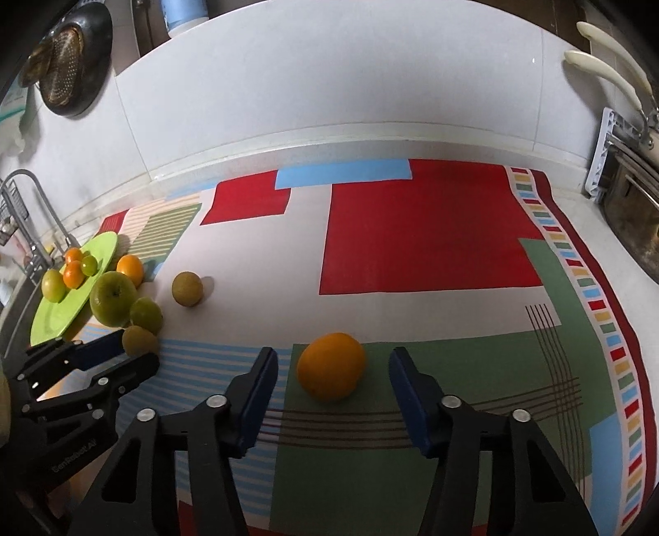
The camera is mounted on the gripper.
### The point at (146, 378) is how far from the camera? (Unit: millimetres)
127 millimetres

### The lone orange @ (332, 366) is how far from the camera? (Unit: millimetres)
110 millimetres

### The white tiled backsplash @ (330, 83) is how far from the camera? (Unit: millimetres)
224 millimetres

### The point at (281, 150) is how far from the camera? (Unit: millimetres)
278 millimetres

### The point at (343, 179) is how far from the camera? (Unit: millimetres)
268 millimetres

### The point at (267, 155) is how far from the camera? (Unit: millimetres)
282 millimetres

